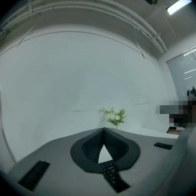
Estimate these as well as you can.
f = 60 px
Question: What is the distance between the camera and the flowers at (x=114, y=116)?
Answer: 379 mm

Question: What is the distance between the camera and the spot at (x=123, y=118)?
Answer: 550 mm

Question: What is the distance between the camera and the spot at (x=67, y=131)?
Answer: 408 mm

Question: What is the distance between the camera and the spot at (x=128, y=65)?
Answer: 716 mm

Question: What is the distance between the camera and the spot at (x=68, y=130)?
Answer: 410 mm

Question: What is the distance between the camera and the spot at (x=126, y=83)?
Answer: 642 mm

